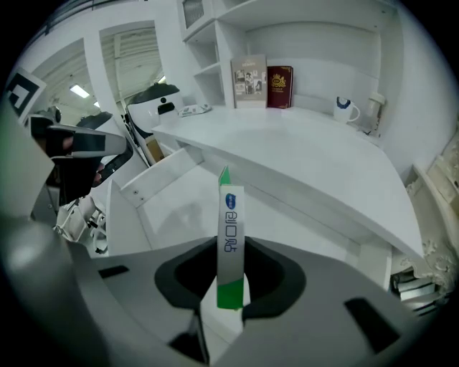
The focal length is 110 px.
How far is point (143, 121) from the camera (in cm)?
73.9
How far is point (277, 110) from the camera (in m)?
0.43
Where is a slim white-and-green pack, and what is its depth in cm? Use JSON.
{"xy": [230, 236], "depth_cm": 9.5}
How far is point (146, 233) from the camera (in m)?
0.22
